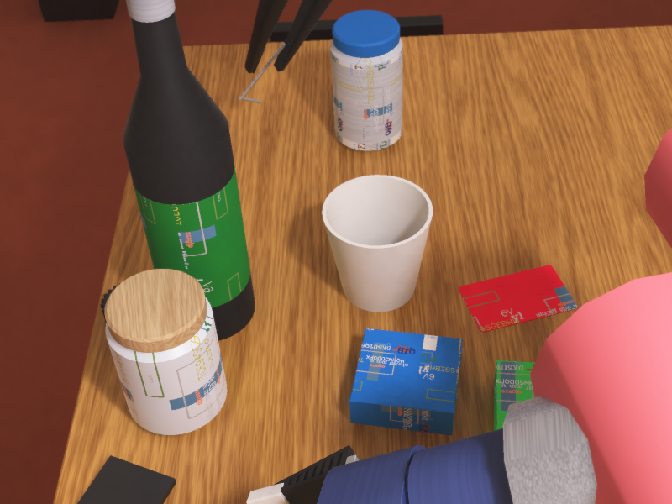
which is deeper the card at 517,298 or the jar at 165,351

the card

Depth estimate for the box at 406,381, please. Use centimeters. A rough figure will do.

74 centimetres

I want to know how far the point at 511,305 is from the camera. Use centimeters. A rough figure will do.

83 centimetres

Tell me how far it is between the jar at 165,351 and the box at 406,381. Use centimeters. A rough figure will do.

18 centimetres

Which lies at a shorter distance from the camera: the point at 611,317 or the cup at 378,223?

the point at 611,317

